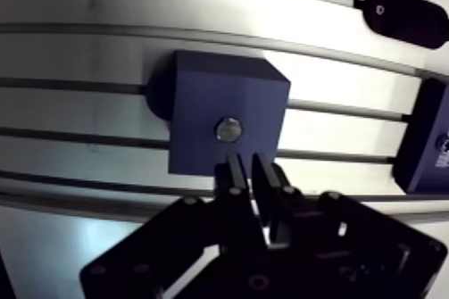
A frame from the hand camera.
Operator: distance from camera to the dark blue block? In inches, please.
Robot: 8.7 inches from the camera.
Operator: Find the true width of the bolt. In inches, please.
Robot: It's about 0.7 inches across.
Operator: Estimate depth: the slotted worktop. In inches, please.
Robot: 10.7 inches or so.
